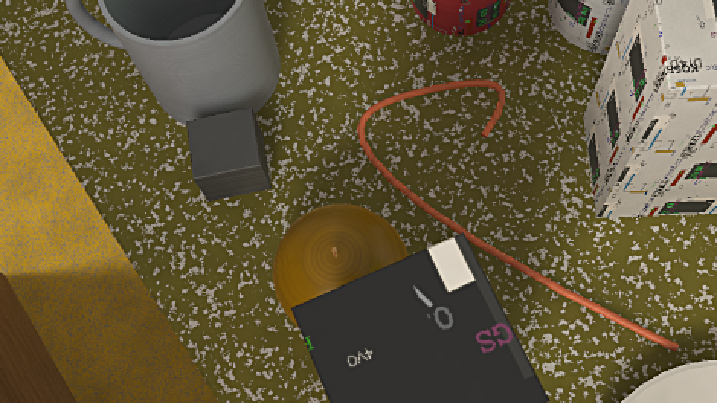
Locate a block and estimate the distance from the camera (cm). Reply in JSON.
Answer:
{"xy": [228, 154], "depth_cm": 52.5}

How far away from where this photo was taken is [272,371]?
523 mm

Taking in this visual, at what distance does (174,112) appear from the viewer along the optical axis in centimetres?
56.3

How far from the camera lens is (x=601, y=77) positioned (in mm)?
504

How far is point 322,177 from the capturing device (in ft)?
1.839

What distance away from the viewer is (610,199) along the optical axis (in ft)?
1.668

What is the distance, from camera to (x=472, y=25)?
568 mm
